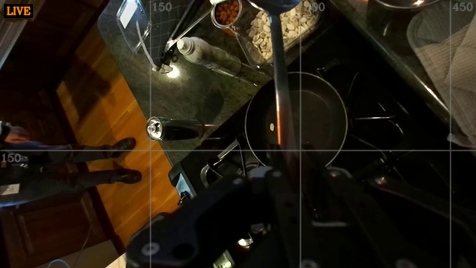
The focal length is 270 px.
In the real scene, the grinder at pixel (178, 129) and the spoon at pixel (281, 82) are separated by 53.6 cm, point to point.
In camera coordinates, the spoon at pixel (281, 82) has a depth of 15.9 cm.
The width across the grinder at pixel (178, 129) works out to 5.0 cm.
